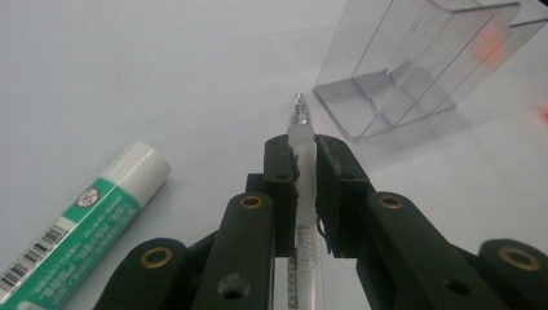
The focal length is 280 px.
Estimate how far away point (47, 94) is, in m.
0.18
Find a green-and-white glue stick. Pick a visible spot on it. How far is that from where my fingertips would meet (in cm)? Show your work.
Where the fingertips would meet: pixel (299, 160), depth ≈ 11.2 cm
Green-and-white glue stick: pixel (43, 278), depth ≈ 10.6 cm
Ahead = object depth - fingertip depth = 10.6 - 11.2 = -0.6 cm
Right of the fingertips ≈ -9.8 cm
Down from the fingertips ≈ 4.5 cm
Total distance = sqrt(ahead^2 + right^2 + down^2) = sqrt((-0.6)^2 + (-9.8)^2 + 4.5^2) = 10.8 cm
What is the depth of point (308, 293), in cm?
8.2
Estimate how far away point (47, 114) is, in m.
0.17
